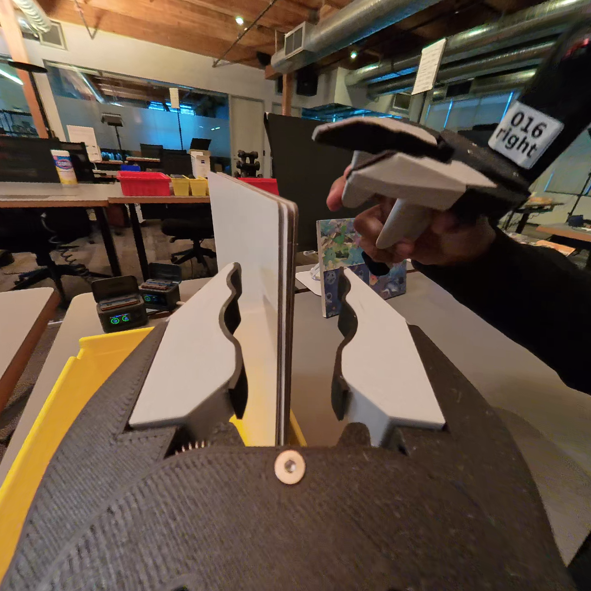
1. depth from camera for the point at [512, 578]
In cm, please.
3.9 cm
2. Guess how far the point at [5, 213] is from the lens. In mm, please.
1350 mm
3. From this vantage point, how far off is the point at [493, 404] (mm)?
408 mm
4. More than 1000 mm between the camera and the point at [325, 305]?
No
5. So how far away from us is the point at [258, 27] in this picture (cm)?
481.2 cm
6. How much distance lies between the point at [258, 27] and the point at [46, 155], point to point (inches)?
207.3 in
